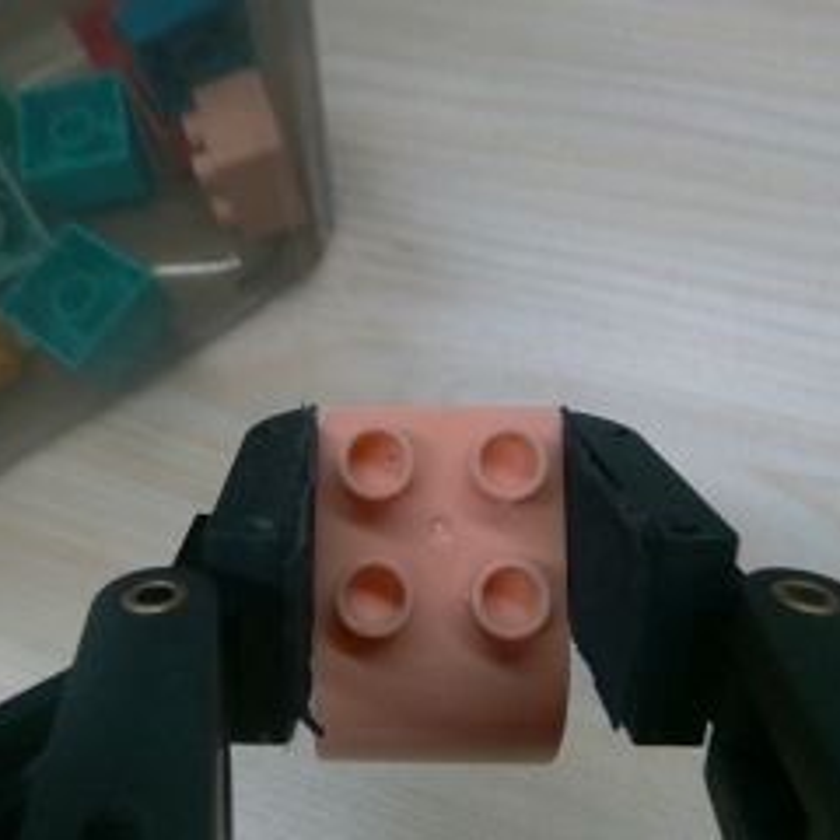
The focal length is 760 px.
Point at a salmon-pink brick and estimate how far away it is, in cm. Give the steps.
Position in the image: (439, 579)
Edges: (439, 407), (439, 761)
Apparent span = 761 - 407 = 354 px
True span ≈ 4.6 cm
Distance from the camera = focal length * true span / apparent span = 760 * 4.6 / 354 = 9.9 cm
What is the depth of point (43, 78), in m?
0.115
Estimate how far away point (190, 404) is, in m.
0.216
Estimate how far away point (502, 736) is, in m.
0.093
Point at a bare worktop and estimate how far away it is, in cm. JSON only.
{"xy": [764, 264], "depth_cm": 20.9}
